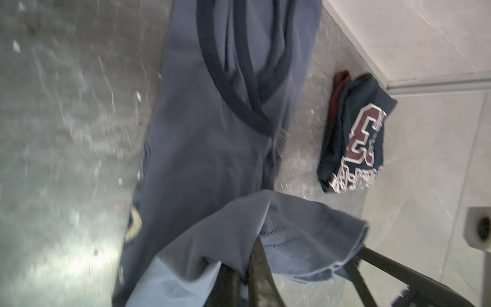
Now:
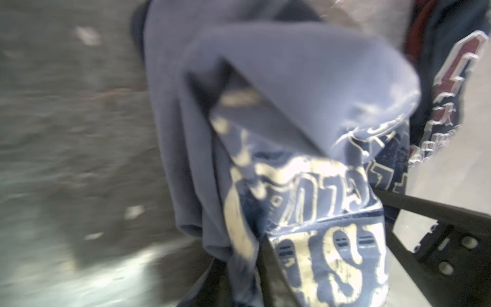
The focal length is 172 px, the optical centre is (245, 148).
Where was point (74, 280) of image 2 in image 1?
[110, 208]
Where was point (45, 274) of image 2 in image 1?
[100, 200]
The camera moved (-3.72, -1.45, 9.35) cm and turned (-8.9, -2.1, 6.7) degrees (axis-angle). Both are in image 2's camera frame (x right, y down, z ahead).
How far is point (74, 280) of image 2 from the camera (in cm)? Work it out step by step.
Same point in image 1: (110, 208)
Lens distortion: small, but non-square pixels can throw off triangulation
Depth: about 7.5 cm
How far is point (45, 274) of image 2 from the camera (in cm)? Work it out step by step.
Same point in image 1: (100, 200)
Lens distortion: small, but non-square pixels can throw off triangulation
Depth: about 6.9 cm
